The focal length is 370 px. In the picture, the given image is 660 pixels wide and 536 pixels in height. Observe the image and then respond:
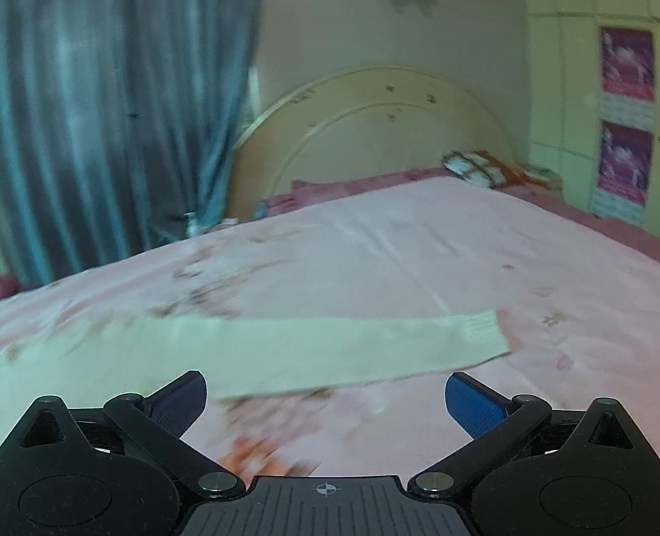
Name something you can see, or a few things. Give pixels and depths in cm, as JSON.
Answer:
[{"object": "cream arched headboard", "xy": [375, 132], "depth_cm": 188.4}]

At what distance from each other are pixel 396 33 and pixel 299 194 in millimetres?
1071

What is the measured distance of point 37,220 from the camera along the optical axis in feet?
4.399

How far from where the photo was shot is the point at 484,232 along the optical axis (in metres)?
0.611

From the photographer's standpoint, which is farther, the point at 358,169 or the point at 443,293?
the point at 358,169

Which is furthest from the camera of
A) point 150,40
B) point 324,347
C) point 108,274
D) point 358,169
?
point 358,169

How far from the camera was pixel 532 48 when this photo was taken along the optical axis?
2.051m

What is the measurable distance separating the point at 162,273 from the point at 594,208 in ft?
8.346

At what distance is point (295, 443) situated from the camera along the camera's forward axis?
289 millimetres

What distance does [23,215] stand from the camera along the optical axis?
130.1cm

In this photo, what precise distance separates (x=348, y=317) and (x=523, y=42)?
8.863 ft

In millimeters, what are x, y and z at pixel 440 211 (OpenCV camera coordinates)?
(222, -115, 715)

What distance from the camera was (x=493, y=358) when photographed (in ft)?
1.141

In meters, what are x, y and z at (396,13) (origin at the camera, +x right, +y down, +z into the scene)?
(0.370, -1.418, 1.675)

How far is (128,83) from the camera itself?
1308 millimetres

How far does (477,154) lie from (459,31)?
80.5 cm

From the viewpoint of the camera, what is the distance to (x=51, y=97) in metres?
1.188

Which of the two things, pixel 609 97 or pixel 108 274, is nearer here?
pixel 108 274
